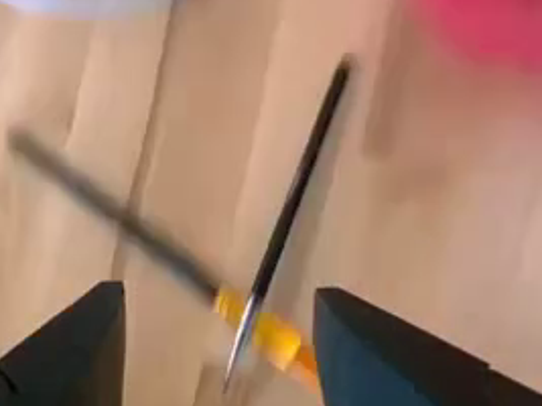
How far is the surface at 86,98 from me, looking through this camera?
11.7 inches
Along the viewing direction, how far away is the surface at 411,5?
10.7 inches
Tell me the distance from the viewpoint to the surface at 277,299.
10.6 inches
Give me the depth of the surface at 342,59.
10.8 inches
